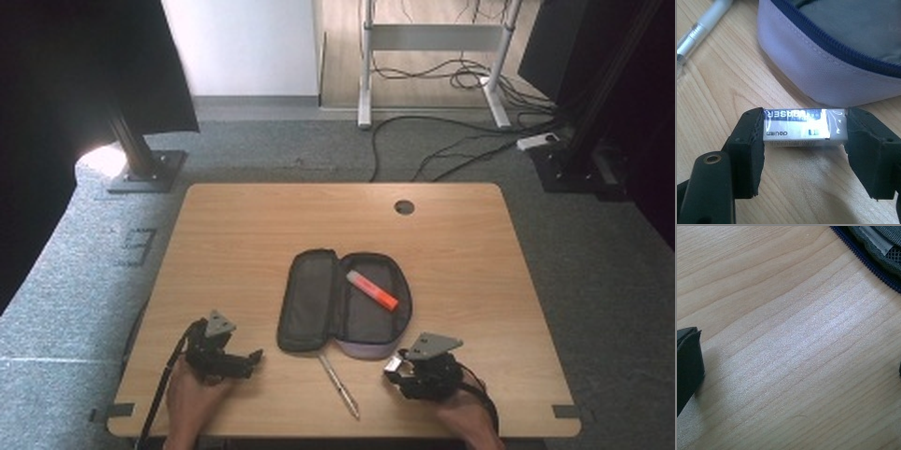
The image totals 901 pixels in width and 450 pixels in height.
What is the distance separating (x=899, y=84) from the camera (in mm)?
104

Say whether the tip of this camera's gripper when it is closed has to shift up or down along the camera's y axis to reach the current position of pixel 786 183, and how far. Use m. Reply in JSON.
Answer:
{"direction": "down", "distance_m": 0.031}

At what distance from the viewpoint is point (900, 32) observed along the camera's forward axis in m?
0.15

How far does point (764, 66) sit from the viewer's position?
0.14 metres

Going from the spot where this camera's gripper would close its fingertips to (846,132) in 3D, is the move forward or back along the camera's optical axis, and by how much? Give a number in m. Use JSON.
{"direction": "back", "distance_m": 0.021}

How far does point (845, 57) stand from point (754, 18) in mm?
106

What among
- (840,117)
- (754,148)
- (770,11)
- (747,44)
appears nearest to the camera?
(754,148)

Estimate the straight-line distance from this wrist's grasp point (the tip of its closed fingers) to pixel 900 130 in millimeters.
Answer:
60

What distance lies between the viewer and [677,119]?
0.13 m

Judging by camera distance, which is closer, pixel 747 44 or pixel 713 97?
pixel 713 97

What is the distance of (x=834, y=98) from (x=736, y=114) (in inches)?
2.39

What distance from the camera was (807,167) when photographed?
111 millimetres

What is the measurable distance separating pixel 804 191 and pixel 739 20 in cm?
14.2

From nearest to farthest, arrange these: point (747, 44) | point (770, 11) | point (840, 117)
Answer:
1. point (840, 117)
2. point (770, 11)
3. point (747, 44)

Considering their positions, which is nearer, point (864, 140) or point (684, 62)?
point (864, 140)

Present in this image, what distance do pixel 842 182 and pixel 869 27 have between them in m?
0.12

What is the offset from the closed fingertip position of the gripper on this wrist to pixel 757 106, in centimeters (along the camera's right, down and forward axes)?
(-2.8, -1.0, 1.8)

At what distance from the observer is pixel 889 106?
129 mm

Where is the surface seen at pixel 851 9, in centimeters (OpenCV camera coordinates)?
(5.0, -8.3, 16.3)

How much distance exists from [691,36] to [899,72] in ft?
0.46

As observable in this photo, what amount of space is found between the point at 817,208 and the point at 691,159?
7.4 cm

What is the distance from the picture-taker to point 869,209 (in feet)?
0.33

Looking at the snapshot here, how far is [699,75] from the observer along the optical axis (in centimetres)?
14.1

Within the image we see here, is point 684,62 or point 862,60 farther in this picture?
point 684,62

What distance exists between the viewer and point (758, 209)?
0.332ft

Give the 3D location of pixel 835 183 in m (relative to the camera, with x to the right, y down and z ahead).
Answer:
(0.024, 0.038, 0.107)

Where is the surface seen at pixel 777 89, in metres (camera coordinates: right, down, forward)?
(-0.008, -0.015, 0.136)
